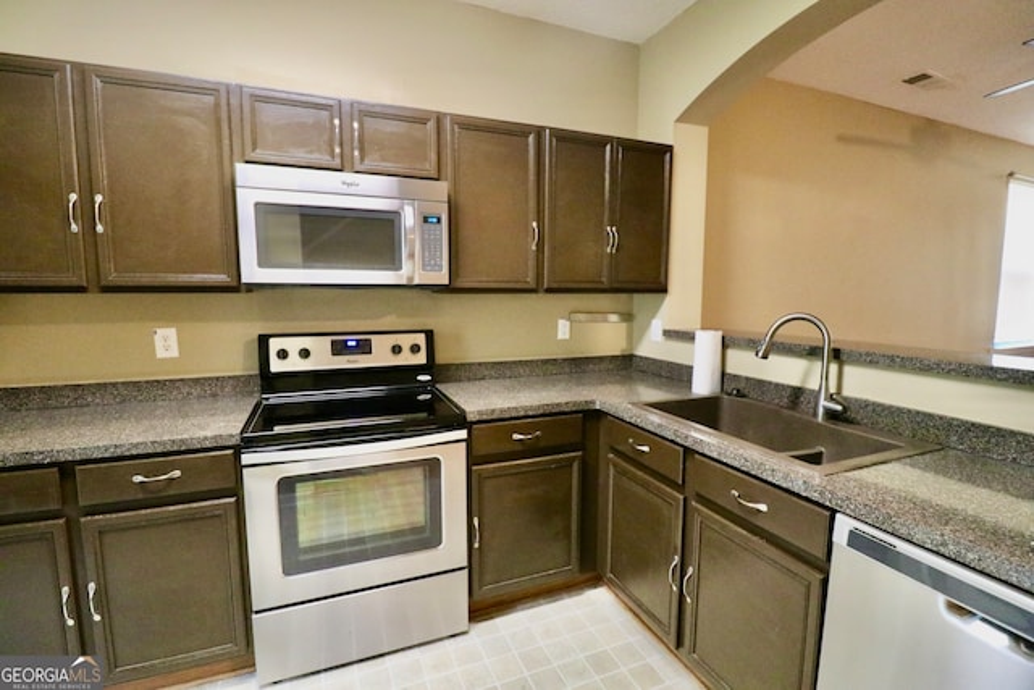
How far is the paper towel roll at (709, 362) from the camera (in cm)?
207.2
